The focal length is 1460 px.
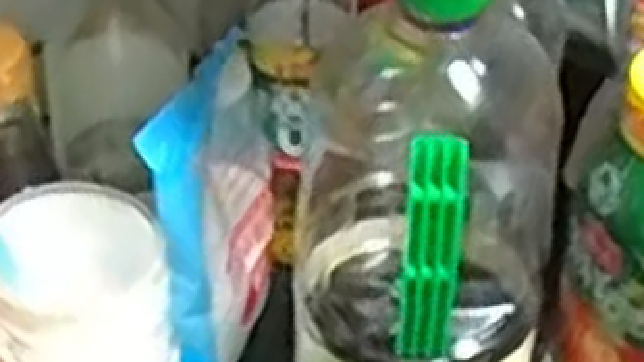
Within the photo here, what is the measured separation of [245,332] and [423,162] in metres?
0.231

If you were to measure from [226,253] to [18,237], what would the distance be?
10.5 cm

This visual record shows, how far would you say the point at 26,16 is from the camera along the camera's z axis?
0.711 m

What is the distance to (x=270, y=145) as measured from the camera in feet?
2.510

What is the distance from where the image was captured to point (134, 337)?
0.699m

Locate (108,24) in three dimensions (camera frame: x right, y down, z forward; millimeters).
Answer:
(-104, -77, 710)

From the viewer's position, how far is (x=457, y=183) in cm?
53.8

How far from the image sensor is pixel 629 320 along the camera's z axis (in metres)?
0.596

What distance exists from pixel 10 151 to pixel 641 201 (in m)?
0.301

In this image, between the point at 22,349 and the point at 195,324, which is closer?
the point at 22,349

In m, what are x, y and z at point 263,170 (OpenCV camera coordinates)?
(-0.031, -0.006, 0.767)

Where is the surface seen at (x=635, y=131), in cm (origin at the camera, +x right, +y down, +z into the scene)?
(11.8, -1.9, 55.5)

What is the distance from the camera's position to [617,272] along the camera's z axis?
59.2 centimetres

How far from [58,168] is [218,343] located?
11.8cm

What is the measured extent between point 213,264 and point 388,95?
0.143 meters

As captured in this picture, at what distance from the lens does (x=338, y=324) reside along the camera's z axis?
61.5cm

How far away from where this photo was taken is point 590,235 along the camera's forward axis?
59.9 cm

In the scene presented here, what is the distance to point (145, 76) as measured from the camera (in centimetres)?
73.4

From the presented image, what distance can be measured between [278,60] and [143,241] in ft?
0.382
